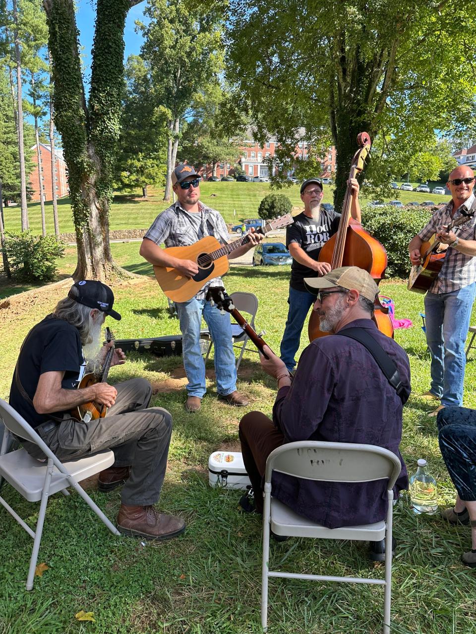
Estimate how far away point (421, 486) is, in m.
3.043
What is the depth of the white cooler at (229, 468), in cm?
316.6
